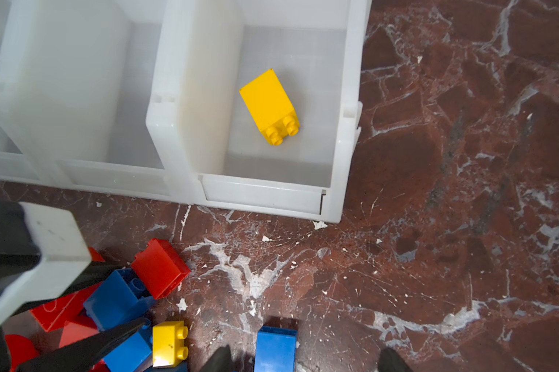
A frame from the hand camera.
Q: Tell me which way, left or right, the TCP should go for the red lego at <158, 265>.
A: Left!
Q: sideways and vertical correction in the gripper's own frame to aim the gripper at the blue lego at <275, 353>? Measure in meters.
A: Aligning the claw with the blue lego at <275, 353> in the tool frame takes 0.019 m to the left and 0.092 m down.
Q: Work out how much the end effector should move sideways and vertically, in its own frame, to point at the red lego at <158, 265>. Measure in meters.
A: The sideways and vertical offset from the gripper's axis to the red lego at <158, 265> is 0.122 m to the left and 0.044 m down.
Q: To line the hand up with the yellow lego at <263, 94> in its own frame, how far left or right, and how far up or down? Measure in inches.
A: It's 1.1 in to the left and 3.2 in up.
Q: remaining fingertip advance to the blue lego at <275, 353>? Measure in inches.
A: Around 2.7 in to go.
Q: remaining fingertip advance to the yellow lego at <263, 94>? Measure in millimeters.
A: Approximately 156 mm.
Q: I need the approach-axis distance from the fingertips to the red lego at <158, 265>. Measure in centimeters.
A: Around 11.4 cm to go.
